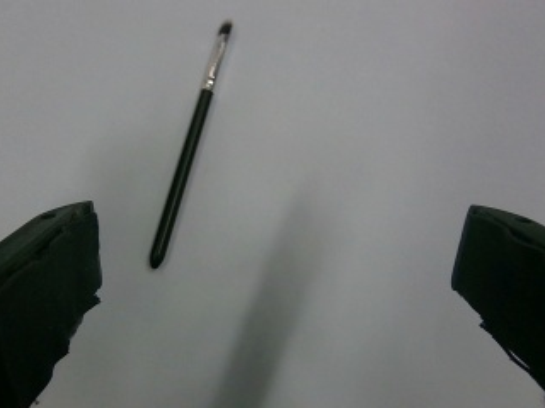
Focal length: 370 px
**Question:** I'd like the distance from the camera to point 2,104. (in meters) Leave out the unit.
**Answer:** 0.202

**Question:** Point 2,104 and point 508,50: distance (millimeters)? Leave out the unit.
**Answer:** 308

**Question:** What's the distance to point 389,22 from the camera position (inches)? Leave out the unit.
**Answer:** 9.5

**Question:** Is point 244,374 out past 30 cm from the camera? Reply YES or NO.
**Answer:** NO

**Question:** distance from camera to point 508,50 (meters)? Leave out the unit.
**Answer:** 0.241

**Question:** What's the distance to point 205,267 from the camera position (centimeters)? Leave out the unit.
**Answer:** 18.4

